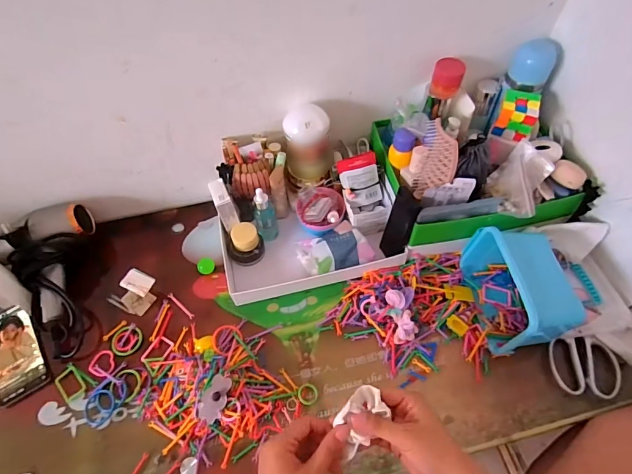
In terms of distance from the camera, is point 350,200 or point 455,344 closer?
point 455,344

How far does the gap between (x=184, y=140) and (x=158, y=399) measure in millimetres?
396

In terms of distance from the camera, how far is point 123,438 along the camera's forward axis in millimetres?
554

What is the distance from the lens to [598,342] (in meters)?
0.59

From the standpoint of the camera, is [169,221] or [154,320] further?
[169,221]

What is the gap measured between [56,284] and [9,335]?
106 millimetres

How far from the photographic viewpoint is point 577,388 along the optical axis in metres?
0.56

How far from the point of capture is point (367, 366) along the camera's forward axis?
0.61 m

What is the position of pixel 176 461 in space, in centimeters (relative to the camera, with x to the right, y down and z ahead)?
(-19.0, 30.6, 54.1)

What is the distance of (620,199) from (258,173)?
1.795 ft

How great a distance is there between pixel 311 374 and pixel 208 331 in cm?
17.9

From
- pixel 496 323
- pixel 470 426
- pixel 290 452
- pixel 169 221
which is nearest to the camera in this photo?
pixel 290 452

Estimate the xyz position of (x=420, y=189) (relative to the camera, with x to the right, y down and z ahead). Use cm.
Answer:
(16.2, -7.5, 61.8)

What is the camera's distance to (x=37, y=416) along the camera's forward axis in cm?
57.5

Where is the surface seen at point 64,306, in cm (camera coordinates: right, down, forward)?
(-39.8, 11.0, 62.9)

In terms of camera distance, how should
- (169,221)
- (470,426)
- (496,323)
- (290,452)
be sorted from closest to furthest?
1. (290,452)
2. (470,426)
3. (496,323)
4. (169,221)

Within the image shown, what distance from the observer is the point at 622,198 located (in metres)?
0.58

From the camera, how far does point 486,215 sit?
602mm

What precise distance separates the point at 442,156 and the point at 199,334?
0.46 m

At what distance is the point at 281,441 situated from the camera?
387 millimetres

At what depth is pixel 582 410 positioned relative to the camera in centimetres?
55.0

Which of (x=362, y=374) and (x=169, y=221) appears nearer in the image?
(x=362, y=374)

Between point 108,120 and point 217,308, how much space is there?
34.1cm
